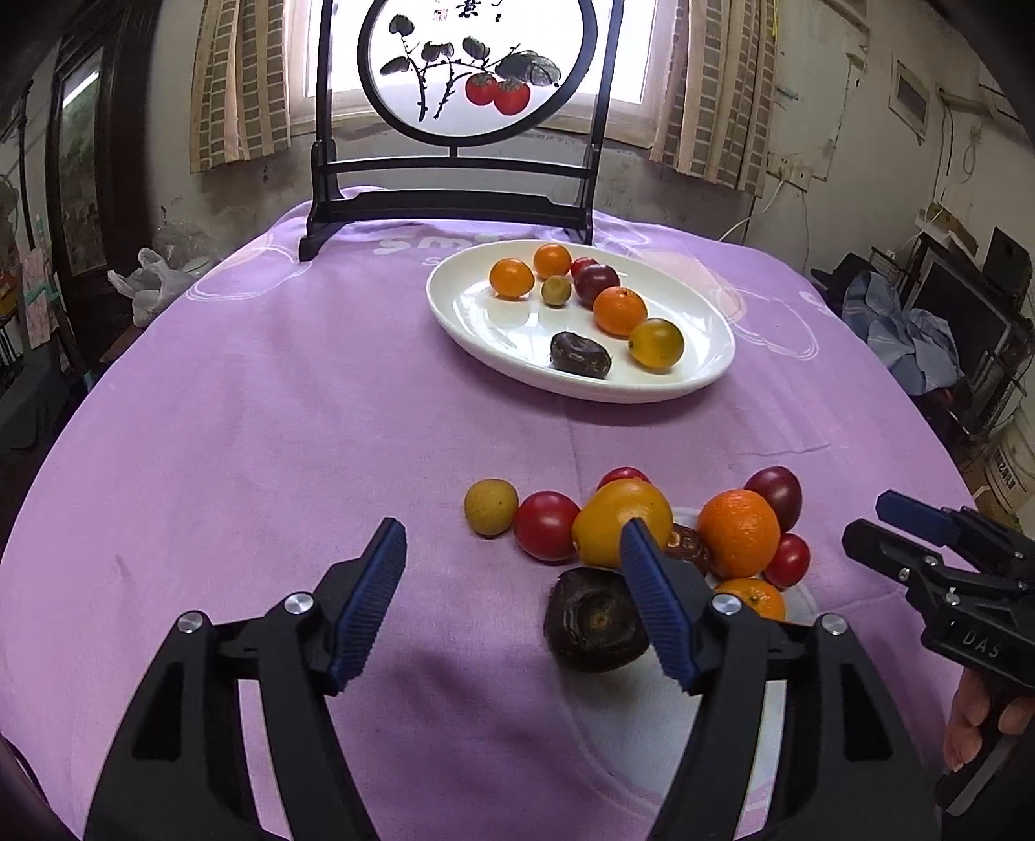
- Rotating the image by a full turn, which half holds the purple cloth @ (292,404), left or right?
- left
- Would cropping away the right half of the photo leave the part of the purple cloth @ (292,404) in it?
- yes
